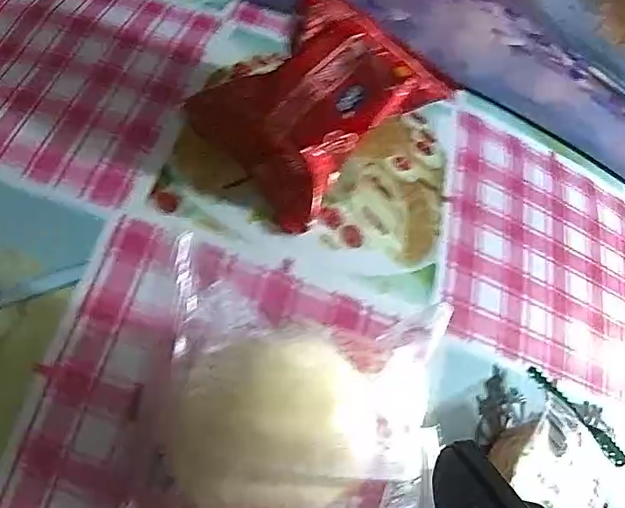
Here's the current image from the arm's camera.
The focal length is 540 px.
> What's the depth to point (1, 347)? Tell me briefly.
The camera's distance to point (1, 347) comes out to 0.152 meters.
> Along the viewing direction, how far away is point (227, 219)? Answer in a sentence.
In this image, the depth of point (227, 219) is roughly 0.196 meters.
> Would you say point (487, 496) is behind point (324, 385), depth-wise, from the camera's view? Yes or no?
no
> Find the distance between point (391, 471) and point (100, 88). Tell me briefly.
The straight-line distance between point (391, 471) and point (100, 88) is 0.186 meters.
> From where this photo was taken, how far away is point (391, 471)? Tell me briefly.
The distance from the camera to point (391, 471) is 0.140 meters.
> Given 0.1 meters, is point (100, 88) nearer the camera than that? Yes or no?
no
> In this picture, how far from the camera is point (310, 213)? Tell me briefly.
Point (310, 213) has a depth from the camera of 0.199 meters.
